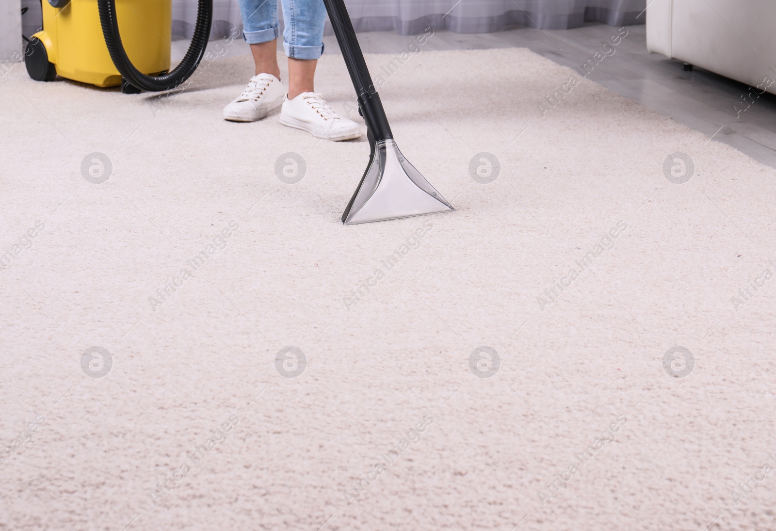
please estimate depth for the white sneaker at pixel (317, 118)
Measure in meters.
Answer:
2.82 m.
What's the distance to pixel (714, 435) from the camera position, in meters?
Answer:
1.75 m.
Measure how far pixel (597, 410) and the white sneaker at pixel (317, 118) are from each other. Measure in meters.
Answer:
1.34 m.
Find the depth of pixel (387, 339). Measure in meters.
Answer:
1.94 m.
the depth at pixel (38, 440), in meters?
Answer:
1.73 m.
